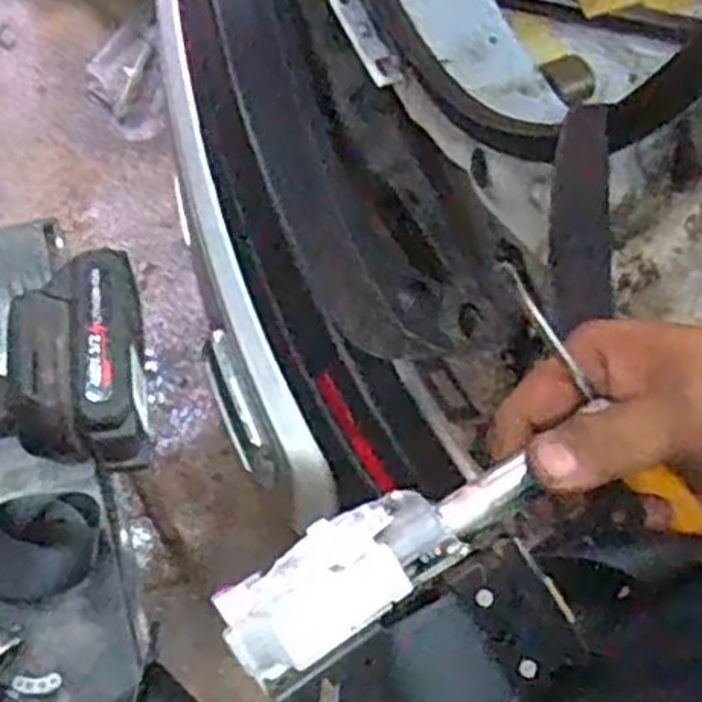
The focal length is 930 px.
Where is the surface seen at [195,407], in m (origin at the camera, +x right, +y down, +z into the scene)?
(-0.251, 0.091, 1.496)

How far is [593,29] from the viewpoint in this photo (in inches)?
46.35

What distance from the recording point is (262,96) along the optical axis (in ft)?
3.628

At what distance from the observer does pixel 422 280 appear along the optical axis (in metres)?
1.048

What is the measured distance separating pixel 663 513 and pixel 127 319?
295 mm

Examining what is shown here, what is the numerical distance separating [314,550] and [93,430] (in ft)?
0.598

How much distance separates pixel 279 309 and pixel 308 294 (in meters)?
0.049

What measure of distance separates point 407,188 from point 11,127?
3.105ft

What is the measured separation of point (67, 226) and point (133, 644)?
1.248 meters

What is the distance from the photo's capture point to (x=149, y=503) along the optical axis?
1368mm

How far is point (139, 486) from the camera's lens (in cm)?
135.6

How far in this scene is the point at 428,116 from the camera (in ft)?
3.044

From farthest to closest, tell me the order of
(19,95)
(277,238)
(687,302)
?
(19,95) → (277,238) → (687,302)

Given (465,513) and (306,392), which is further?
(306,392)

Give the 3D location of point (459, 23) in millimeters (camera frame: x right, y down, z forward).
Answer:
(107, -324, 948)

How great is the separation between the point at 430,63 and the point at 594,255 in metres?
0.260

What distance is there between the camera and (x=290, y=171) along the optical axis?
109.7cm

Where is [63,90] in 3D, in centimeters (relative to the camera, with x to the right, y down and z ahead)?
(-53.3, -48.1, 173.3)

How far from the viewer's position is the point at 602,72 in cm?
117.8

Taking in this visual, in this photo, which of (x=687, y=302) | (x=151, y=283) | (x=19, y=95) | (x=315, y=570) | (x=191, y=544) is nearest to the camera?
(x=315, y=570)

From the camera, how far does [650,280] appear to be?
0.789 metres

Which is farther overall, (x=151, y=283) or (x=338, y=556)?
(x=151, y=283)

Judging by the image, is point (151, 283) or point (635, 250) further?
point (151, 283)
